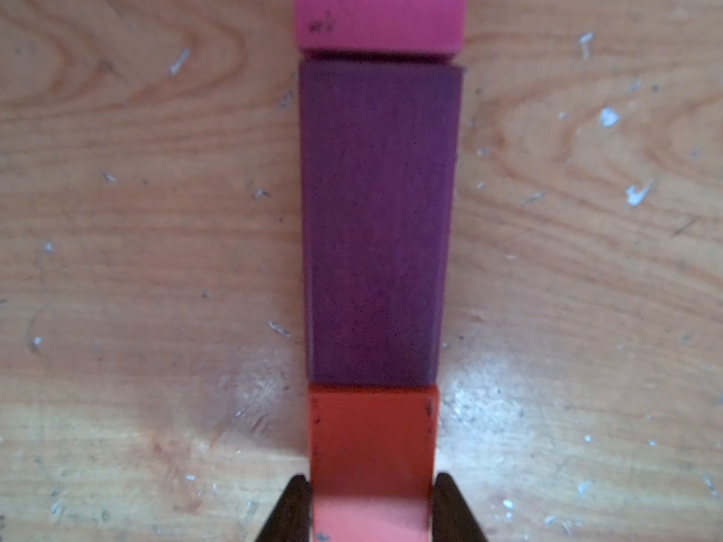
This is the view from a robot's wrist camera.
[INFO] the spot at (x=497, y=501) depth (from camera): 10.8 cm
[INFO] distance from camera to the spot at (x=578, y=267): 9.0 cm
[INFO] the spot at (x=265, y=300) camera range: 9.4 cm
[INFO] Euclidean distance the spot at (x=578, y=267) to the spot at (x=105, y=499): 14.2 cm
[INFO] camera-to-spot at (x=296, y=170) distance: 8.6 cm
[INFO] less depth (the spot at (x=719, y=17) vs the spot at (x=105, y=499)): The spot at (x=719, y=17)
